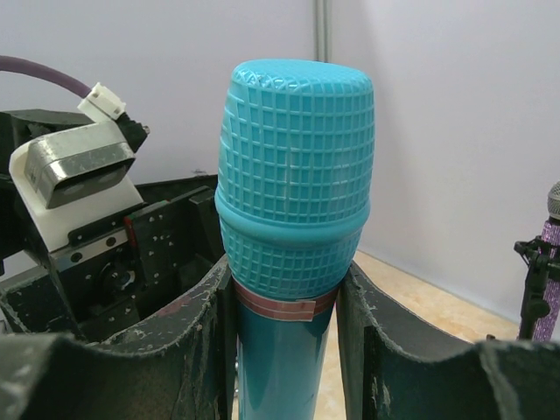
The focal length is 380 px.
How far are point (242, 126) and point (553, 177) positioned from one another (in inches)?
23.93

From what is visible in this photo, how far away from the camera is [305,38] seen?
88.2 cm

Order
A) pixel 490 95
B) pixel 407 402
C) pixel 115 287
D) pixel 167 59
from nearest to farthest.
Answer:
pixel 407 402 < pixel 115 287 < pixel 490 95 < pixel 167 59

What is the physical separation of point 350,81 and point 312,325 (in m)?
0.07

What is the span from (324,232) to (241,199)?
22 mm

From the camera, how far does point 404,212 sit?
2.618 ft

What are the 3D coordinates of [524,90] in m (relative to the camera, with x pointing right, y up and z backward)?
(0.368, 0.180, -0.545)

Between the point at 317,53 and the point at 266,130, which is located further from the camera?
the point at 317,53

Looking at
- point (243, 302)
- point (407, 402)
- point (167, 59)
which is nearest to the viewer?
point (407, 402)

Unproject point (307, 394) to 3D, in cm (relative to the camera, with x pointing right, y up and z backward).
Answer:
(1.0, -6.5, -13.2)

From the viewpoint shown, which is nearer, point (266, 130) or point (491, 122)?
point (266, 130)

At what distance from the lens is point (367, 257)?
0.87 meters

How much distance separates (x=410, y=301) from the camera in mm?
681

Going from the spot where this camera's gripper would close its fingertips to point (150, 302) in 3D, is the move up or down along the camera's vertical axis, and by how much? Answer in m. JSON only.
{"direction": "down", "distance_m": 0.038}

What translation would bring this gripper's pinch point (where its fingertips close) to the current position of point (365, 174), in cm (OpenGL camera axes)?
(1.8, 3.1, 5.0)

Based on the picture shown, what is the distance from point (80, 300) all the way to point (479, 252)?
0.65 meters

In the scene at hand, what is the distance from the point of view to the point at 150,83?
0.73m

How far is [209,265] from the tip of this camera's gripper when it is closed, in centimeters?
11.9

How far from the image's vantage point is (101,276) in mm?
224

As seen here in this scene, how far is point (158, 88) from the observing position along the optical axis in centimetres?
74.5

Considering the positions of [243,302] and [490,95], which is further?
[490,95]

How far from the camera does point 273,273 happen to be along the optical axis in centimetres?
10.4

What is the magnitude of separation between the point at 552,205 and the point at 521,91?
212mm

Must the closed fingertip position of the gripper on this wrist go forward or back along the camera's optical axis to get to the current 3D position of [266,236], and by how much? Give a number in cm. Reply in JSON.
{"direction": "back", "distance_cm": 5.2}

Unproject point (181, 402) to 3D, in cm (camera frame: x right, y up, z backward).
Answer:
(-1.6, -3.2, -6.3)

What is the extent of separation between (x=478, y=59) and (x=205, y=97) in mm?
517

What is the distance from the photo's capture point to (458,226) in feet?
2.27
